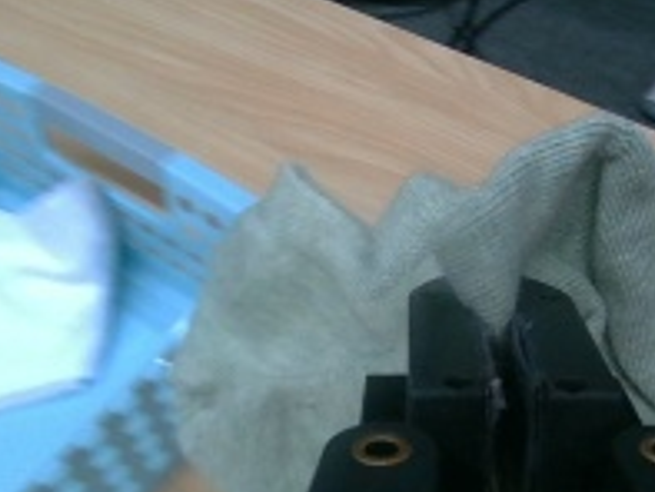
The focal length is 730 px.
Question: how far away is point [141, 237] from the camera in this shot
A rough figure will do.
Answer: 34 cm

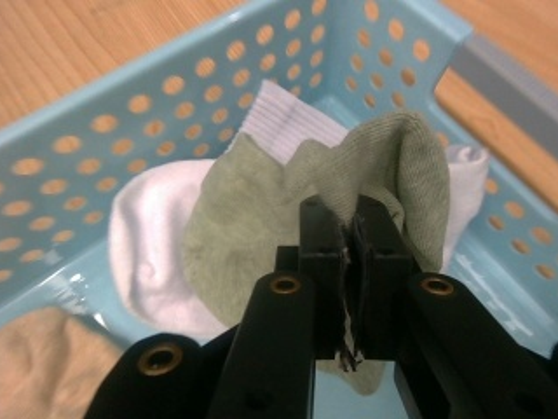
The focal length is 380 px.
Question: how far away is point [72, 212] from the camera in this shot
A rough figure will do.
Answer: 17 cm

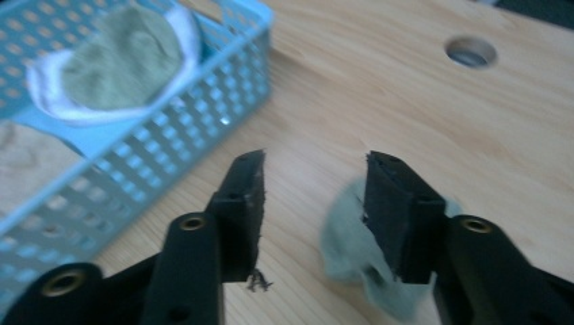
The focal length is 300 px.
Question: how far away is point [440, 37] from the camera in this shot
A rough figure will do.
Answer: 32 cm

